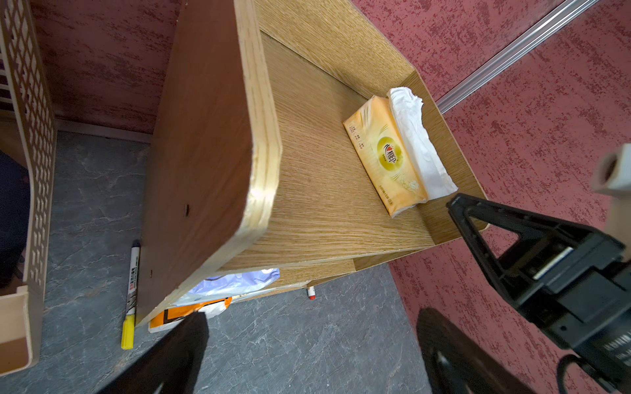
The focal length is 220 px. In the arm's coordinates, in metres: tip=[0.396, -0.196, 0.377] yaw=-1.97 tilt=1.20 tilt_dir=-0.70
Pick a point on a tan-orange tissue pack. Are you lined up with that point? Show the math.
Tan-orange tissue pack: at (371, 125)
Going straight down, the gripper lands at: (162, 354)
Error right in the image ≈ 0.089 m
Error up in the image ≈ 0.200 m
Image right, in the arm's axes = (cos(yaw), sin(yaw)) = (cos(-1.97), sin(-1.97)) = (-0.389, -0.921)
Image up, in the arm's axes = (-sin(yaw), cos(yaw)) = (0.921, -0.389)
Move = error right × image right + error up × image up = 0.089 × (-0.389, -0.921) + 0.200 × (0.921, -0.389) = (0.150, -0.160) m
Target = tip + move = (0.396, -0.196) + (0.150, -0.160) = (0.546, -0.356) m
Length of the move = √(0.150² + (-0.160)²) = 0.219 m
Lined up (within 0.02 m)? 0.219 ≥ 0.02, so no
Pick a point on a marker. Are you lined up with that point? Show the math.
Marker: at (130, 316)
Going straight down, the gripper lands at: (162, 354)
Error right in the image ≈ -0.057 m
Error up in the image ≈ 0.041 m
Image right, in the arm's axes = (cos(yaw), sin(yaw)) = (cos(-1.97), sin(-1.97)) = (-0.389, -0.921)
Image up, in the arm's axes = (-sin(yaw), cos(yaw)) = (0.921, -0.389)
Move = error right × image right + error up × image up = -0.057 × (-0.389, -0.921) + 0.041 × (0.921, -0.389) = (0.060, 0.037) m
Target = tip + move = (0.396, -0.196) + (0.060, 0.037) = (0.456, -0.159) m
Length of the move = √(0.060² + 0.037²) = 0.070 m
Lined up (within 0.02 m)? 0.070 ≥ 0.02, so no
